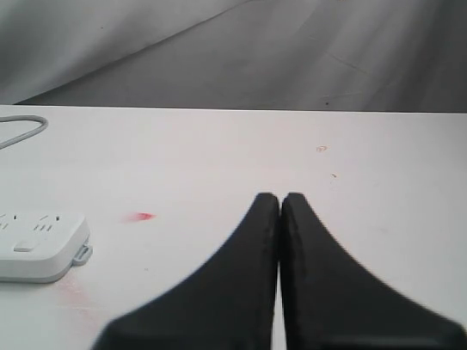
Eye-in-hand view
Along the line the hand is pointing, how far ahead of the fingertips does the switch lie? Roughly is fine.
22 cm.
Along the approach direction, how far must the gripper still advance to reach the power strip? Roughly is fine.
22 cm.
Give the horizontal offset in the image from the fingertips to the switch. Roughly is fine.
Left 22 cm.
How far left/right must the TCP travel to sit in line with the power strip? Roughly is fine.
Left 20 cm.
